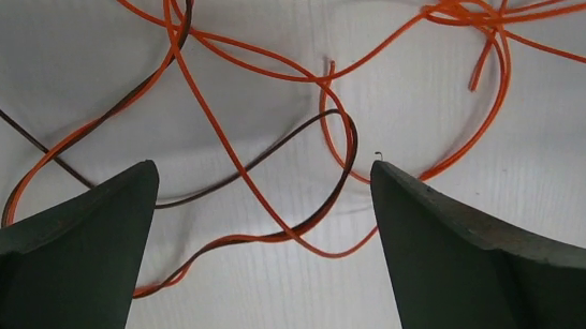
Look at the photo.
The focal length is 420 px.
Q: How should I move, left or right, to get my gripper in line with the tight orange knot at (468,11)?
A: right
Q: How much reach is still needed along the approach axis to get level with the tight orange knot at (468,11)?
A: 6.2 centimetres
